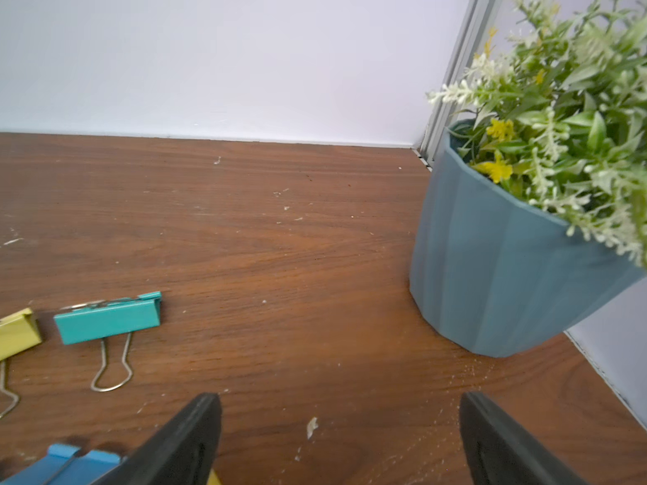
sideways offset of the teal clip at x=108, y=321 from fingertips - left 6 inches
sideways offset of the blue clip at x=55, y=469 from fingertips - left 5 inches
sideways offset of the plant pot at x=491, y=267 from fingertips - right 4 inches
TCP vertical move in camera frame for the blue clip at x=55, y=469 - down
end effector approach distance the teal clip at x=108, y=321 - 3 inches
the plant pot forward offset from the fingertips along the gripper's pointing direction - 3 inches
